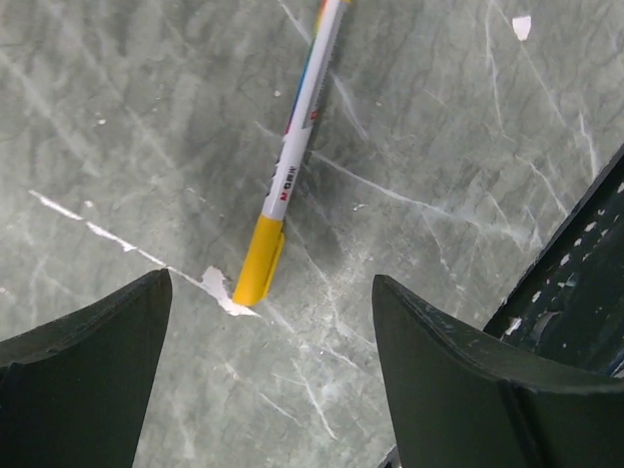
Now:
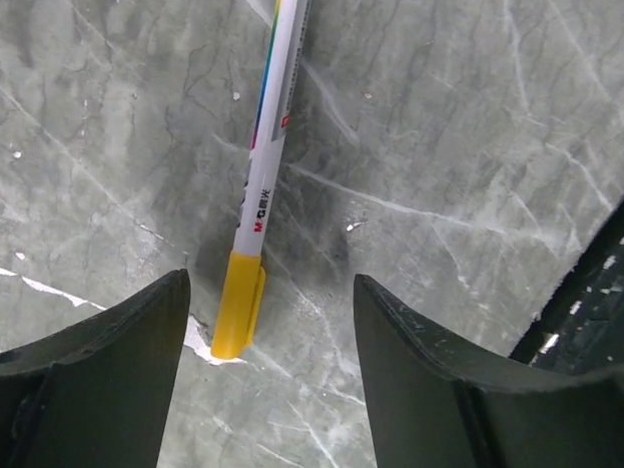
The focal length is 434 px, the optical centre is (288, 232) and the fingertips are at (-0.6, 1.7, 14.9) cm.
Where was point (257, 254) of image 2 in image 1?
[280, 220]
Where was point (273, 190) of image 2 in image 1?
[299, 169]
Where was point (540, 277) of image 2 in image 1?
[508, 267]
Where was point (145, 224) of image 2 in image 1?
[192, 188]
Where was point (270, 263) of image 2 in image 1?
[289, 231]
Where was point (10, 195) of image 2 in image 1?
[90, 153]
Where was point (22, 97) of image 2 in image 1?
[113, 78]
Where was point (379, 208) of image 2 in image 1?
[379, 195]
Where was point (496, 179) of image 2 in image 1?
[475, 181]
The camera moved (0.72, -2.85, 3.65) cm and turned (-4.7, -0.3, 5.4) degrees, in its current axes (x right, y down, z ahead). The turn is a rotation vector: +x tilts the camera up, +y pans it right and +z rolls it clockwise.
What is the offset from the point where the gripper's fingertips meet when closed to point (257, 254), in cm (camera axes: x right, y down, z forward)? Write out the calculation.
Same point in image 1: (280, 220)
Lens distortion: small
With the camera's turn undone = (280, 220) rotated by (4.7, 0.3, -5.4) degrees = (279, 185)
Parallax in y = 185 - 254 = -69 px
Pixels from centre = 185 - 232 = -47 px
Depth = (focal length * move down - pixels from centre * move ahead) / parallax = (434 * (-2.85) - (-47) * 3.65) / (-69) = (-1236.9 - (-171.55)) / (-69) = -1065.35 / (-69) = 15.4 cm
Right of the camera = (x - centre x) * depth / focal length = (257 - 288) * 15.4 / 434 = -1.1 cm
Down from the camera = (y - centre y) * depth / focal length = (254 - 232) * 15.4 / 434 = 0.8 cm
Offset = (right, down, depth) - fingertips = (-1.1, 0.8, 15.4) - (-0.6, 1.7, 14.9) = (-0.5, -0.9, 0.5) cm
Would closing now pinch that exact spot? maybe
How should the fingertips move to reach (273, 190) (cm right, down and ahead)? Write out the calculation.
Same point in image 1: (299, 169)
Lens distortion: small
With the camera's turn undone = (299, 169) rotated by (4.7, 0.3, -5.4) degrees = (294, 131)
Parallax in y = 131 - 190 = -59 px
Pixels from centre = 131 - 232 = -101 px
Depth = (focal length * move down - pixels from centre * move ahead) / parallax = (434 * (-2.85) - (-101) * 3.65) / (-59) = (-1236.9 - (-368.65)) / (-59) = -868.25 / (-59) = 14.7 cm
Right of the camera = (x - centre x) * depth / focal length = (273 - 288) * 14.7 / 434 = -0.5 cm
Down from the camera = (y - centre y) * depth / focal length = (190 - 232) * 14.7 / 434 = -1.4 cm
Offset = (right, down, depth) - fingertips = (-0.5, -1.4, 14.7) - (-0.6, 1.7, 14.9) = (0.1, -3.1, -0.2) cm
Would closing now pinch that exact spot? no
